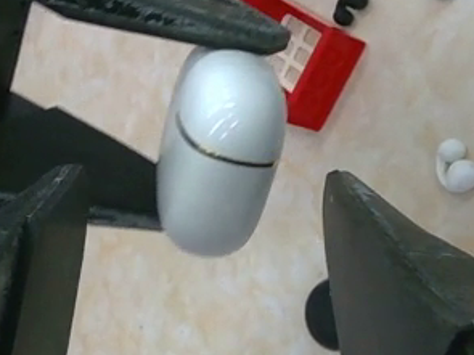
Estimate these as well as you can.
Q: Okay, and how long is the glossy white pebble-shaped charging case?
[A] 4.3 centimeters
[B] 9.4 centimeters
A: A
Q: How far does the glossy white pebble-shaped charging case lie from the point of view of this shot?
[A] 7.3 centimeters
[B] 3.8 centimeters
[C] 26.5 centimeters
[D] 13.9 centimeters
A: D
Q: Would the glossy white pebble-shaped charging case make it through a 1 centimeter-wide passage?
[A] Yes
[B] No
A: B
